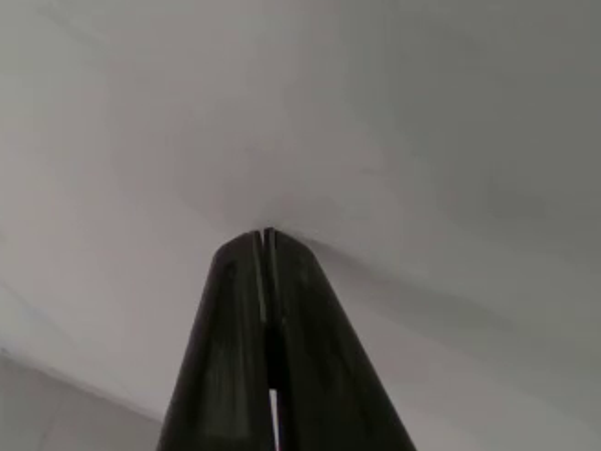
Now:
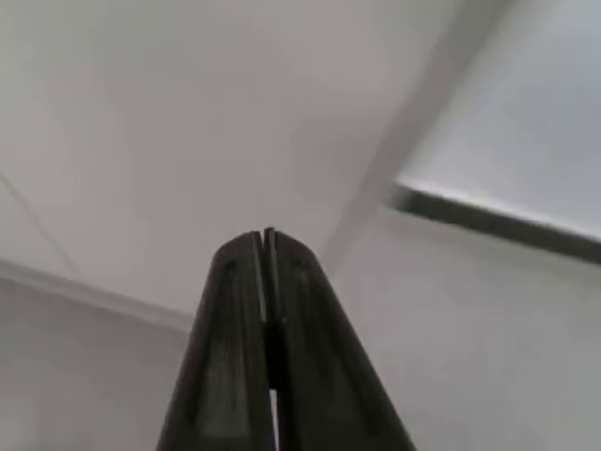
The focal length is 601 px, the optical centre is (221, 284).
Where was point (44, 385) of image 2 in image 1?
out of view
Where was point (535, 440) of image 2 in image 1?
out of view
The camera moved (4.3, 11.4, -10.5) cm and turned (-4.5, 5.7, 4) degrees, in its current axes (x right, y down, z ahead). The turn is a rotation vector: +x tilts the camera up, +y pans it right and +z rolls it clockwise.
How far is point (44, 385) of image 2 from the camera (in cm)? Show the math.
Same point in image 1: out of view, so can't triangulate
Estimated depth ≈ 103.3 cm
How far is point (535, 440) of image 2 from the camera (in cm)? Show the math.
Same point in image 1: out of view, so can't triangulate
Estimated depth ≈ 101.2 cm
